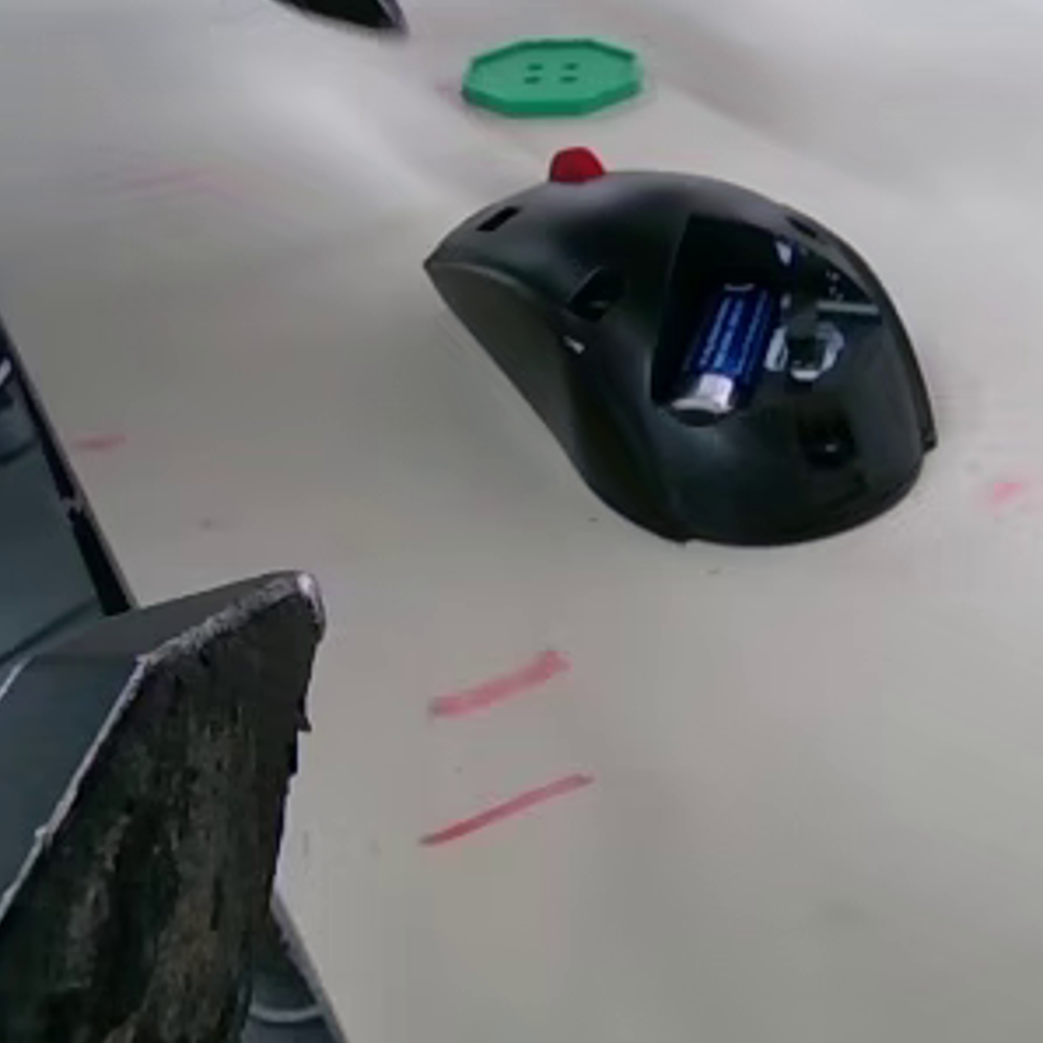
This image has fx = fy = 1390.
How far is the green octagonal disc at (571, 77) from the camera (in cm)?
38.8
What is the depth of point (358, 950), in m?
0.168
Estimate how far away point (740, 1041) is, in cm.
15.7
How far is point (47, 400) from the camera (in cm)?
26.8
